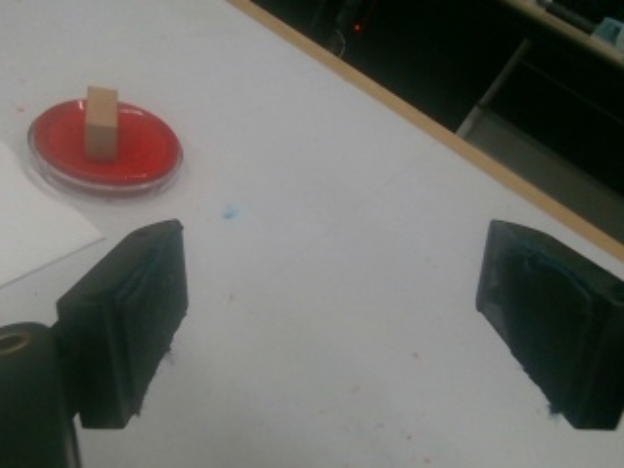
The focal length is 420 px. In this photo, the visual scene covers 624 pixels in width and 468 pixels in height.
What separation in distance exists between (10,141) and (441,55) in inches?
66.06

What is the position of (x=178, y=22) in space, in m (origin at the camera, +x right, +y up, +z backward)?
(-0.131, 0.207, -0.409)

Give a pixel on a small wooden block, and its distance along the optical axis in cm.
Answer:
[102,121], 20.7 cm

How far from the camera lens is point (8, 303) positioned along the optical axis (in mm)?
165

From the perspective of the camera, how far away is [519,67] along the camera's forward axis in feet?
4.76

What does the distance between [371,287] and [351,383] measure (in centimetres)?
6.5

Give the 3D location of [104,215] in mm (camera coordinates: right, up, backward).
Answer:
(-107, 10, -214)

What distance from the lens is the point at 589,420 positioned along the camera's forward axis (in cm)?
7.2

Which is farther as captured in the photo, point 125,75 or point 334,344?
point 125,75

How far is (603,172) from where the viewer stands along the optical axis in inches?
56.35

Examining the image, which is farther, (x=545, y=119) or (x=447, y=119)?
(x=447, y=119)

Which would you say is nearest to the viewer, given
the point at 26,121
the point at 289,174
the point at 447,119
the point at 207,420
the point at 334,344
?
the point at 207,420

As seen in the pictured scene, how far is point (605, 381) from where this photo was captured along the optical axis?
71mm

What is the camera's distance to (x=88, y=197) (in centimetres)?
21.6

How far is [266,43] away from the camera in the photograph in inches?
17.89

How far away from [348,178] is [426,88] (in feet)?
5.09

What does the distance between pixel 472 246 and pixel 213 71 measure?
26.0cm

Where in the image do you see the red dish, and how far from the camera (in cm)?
(149, 149), 24.0 cm

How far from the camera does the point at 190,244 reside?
22.1 centimetres
